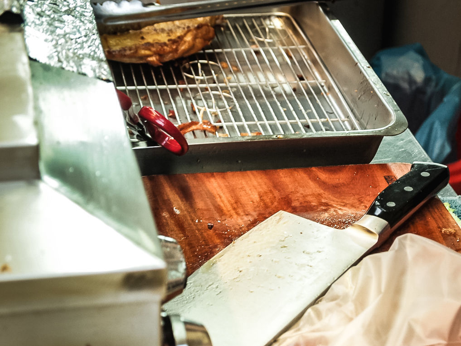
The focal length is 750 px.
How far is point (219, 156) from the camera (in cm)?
83.5
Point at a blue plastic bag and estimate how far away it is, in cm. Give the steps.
Location: (423, 97)
Edge pixels: (395, 48), (455, 158)
Size in the image = √((455 - 395)² + (158 - 48)²) = 125 px
Physical size ≈ 20.7 cm
Distance from the camera = focal length × physical size / size in the image = 750 × 20.7 / 125 = 124.2 cm
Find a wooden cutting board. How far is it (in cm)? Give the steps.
Location: (277, 191)
Edge pixels: (152, 205), (442, 205)
Size in the image = 442 - 152 = 290 px
Physical size ≈ 32.0 cm
Distance from the camera = focal length × physical size / size in the image = 750 × 32.0 / 290 = 82.8 cm
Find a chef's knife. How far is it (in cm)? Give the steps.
Location: (289, 269)
Edge pixels: (196, 322), (447, 169)
Size in the image = √((447 - 196)² + (322 - 169)²) = 294 px
Physical size ≈ 28.8 cm
Distance from the camera = focal length × physical size / size in the image = 750 × 28.8 / 294 = 73.5 cm
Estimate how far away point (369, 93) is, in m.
0.925
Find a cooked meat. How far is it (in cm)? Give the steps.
Location: (160, 41)
Edge pixels: (104, 51), (215, 31)
Size in the image = √((215 - 104)² + (51 - 31)²) = 113 px
Physical size ≈ 14.8 cm
Distance from the camera = focal length × physical size / size in the image = 750 × 14.8 / 113 = 98.2 cm
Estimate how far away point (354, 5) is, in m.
1.432
